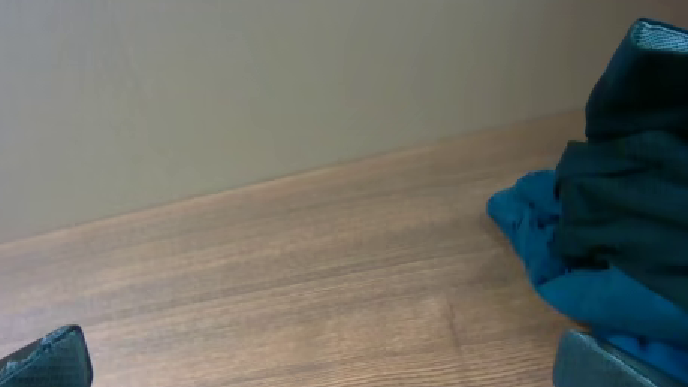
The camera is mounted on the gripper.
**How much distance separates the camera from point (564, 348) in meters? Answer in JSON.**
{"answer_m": 0.095}

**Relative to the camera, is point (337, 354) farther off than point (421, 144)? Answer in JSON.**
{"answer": false}

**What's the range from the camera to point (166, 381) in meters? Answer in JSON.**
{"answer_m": 0.362}

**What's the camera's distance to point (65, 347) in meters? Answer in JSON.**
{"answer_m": 0.085}

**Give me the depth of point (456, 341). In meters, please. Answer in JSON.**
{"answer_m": 0.335}

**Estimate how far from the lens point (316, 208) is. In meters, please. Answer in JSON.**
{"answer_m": 0.540}

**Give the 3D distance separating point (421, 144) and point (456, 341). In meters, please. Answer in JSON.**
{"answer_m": 0.333}

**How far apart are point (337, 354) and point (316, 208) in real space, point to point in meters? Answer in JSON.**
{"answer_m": 0.217}

